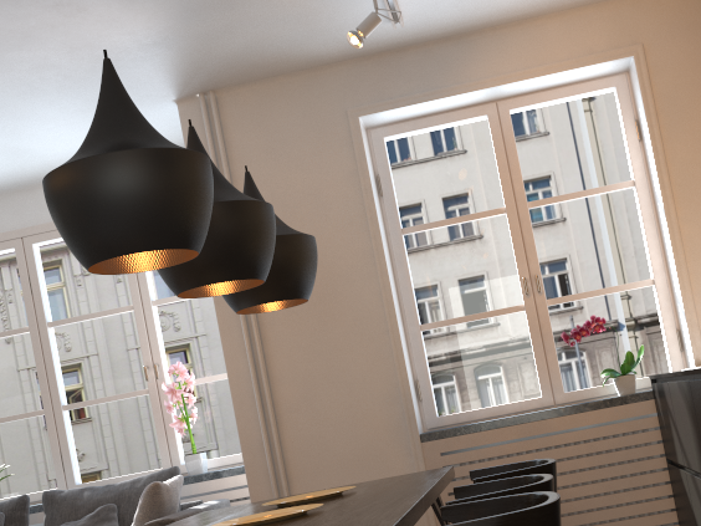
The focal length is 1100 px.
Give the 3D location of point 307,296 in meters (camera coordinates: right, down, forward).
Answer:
(-0.16, 0.13, 4.10)

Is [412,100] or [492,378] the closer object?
[412,100]

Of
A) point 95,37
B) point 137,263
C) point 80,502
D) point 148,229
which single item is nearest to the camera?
point 148,229

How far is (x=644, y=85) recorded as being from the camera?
5.62 m

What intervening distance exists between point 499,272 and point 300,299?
174 feet

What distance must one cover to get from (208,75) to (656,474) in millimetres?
3020

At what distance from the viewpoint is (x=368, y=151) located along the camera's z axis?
5.98m

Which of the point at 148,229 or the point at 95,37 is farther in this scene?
the point at 95,37

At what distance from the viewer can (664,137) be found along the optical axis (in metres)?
5.58

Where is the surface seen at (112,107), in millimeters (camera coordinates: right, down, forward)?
(-578, -373, 2764)

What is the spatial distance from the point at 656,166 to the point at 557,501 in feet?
11.4

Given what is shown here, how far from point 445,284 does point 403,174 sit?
20.4ft

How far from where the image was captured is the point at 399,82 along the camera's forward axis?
583 cm

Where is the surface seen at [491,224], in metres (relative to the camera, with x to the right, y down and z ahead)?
(7.27, -1.96, 56.91)

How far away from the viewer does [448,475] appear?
4139 mm

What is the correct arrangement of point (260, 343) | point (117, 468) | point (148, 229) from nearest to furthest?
point (148, 229) < point (260, 343) < point (117, 468)

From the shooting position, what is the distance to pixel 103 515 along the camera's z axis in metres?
5.98

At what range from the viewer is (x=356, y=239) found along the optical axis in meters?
5.77

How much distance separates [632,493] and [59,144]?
12.1 ft

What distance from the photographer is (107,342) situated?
6267cm

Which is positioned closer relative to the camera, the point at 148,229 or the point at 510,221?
the point at 148,229

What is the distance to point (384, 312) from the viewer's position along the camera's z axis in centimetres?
570

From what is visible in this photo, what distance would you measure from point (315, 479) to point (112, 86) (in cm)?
327
